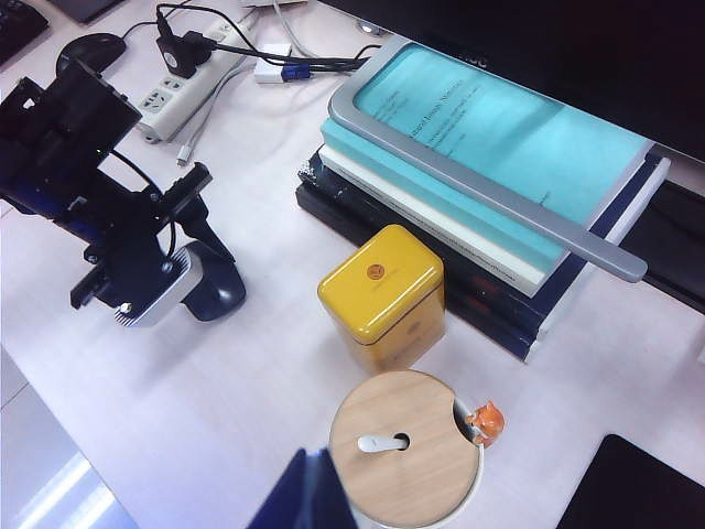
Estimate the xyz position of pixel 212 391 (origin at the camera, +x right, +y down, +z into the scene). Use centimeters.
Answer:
(-14.0, 12.3, 48.1)

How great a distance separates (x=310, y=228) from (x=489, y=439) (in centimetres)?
29.6

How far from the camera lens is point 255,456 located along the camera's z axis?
44.5 cm

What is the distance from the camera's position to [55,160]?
366mm

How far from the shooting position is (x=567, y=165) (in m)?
0.418

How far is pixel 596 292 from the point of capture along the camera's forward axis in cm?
46.5

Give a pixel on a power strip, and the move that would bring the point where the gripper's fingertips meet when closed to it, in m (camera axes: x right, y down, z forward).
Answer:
(182, 93), offset (-0.214, -0.251, 0.539)

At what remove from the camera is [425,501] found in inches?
13.11

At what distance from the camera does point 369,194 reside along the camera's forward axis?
49.6 cm

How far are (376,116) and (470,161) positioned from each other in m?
0.105

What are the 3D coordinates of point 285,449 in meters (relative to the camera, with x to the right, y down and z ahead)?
(-0.064, 0.165, 0.444)

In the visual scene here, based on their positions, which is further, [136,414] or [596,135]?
[136,414]

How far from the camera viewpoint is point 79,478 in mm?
1307

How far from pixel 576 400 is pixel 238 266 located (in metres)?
0.355

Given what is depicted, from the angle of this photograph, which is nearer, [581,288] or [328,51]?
[581,288]

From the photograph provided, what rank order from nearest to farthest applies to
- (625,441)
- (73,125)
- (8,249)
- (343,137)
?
1. (73,125)
2. (625,441)
3. (343,137)
4. (8,249)

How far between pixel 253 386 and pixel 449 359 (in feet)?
0.611

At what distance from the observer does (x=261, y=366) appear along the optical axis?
0.484 meters
